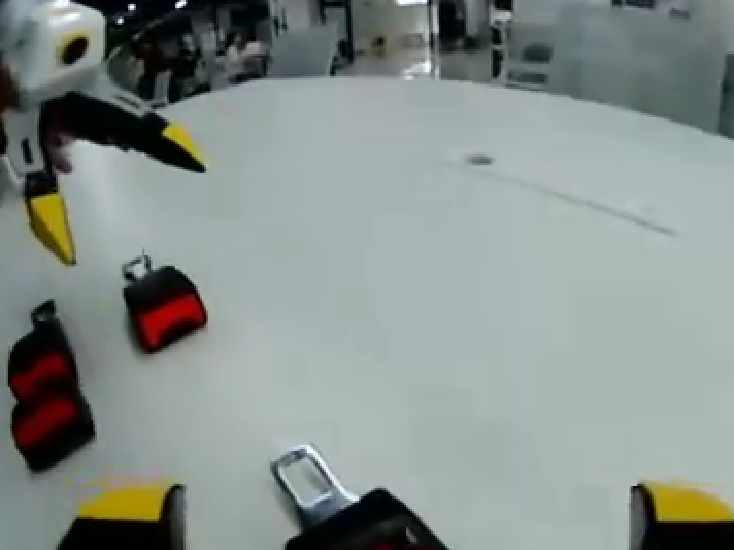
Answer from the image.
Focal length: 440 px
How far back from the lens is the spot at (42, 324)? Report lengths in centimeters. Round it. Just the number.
27
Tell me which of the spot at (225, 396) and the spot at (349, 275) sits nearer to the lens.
spot at (225, 396)
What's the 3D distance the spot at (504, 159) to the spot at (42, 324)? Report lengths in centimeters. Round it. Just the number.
52
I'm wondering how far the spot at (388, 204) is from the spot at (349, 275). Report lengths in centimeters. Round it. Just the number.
13
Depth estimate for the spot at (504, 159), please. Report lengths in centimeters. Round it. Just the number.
52
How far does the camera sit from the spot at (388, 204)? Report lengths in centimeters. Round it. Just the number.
42
